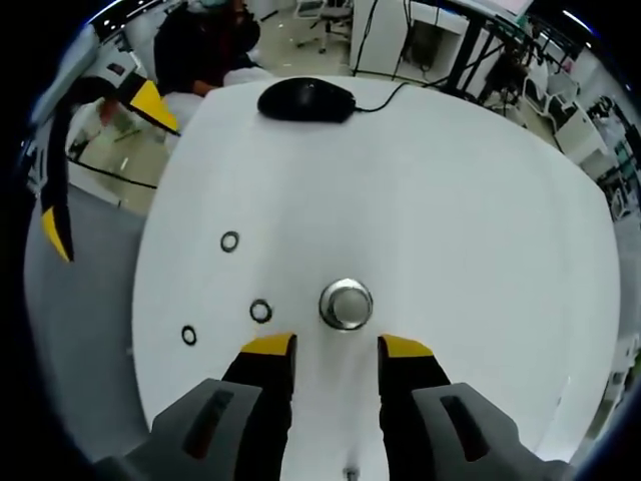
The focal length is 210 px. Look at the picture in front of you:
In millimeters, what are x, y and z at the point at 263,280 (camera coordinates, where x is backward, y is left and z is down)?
(-161, 51, 28)

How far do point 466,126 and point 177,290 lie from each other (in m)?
0.384

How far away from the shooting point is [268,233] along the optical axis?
0.171m

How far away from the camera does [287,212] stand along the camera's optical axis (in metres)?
0.176

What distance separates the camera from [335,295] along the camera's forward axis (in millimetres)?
142

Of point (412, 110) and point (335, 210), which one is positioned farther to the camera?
point (412, 110)

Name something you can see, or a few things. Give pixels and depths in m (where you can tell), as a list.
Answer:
- black mouse [305,98]: 0.186 m
- large bolt [346,304]

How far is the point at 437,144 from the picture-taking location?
0.196 m

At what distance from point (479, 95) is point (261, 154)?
6.547 ft

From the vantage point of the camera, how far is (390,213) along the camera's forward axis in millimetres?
174

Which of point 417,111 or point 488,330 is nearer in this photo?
point 488,330

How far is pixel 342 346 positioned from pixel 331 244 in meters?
0.080

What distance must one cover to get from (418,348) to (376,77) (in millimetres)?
1908

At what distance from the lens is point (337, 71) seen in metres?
1.346

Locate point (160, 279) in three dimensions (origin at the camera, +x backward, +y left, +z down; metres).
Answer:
(-0.162, 0.168, 0.034)

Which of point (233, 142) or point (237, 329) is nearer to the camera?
point (237, 329)

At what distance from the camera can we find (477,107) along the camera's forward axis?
222 mm

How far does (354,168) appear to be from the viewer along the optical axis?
0.612 ft
